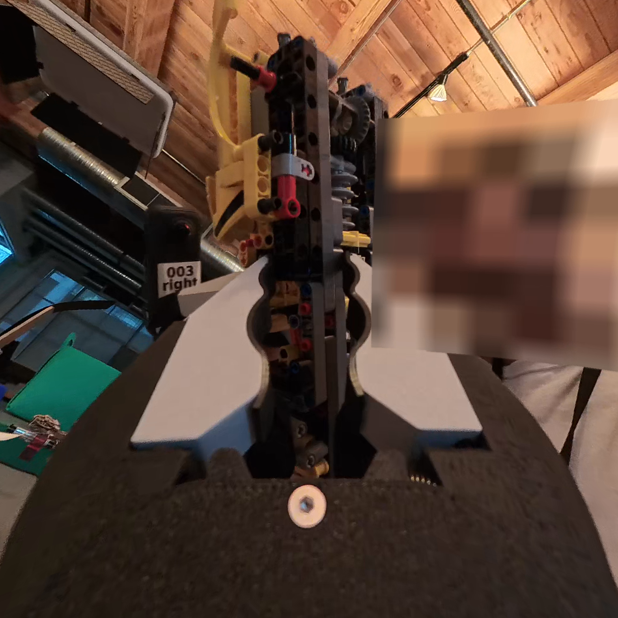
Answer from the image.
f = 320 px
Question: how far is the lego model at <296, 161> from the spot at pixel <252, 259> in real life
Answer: 49 millimetres

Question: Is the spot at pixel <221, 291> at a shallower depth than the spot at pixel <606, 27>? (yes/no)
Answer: yes

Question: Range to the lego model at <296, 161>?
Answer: 121 millimetres

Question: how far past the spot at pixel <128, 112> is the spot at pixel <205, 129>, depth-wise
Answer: 2533 millimetres

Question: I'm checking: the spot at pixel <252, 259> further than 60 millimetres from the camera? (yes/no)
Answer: yes

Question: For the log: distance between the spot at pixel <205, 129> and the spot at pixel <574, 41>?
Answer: 3057 millimetres

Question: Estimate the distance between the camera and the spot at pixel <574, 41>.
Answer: 1718 millimetres

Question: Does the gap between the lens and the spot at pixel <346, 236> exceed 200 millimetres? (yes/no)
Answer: no

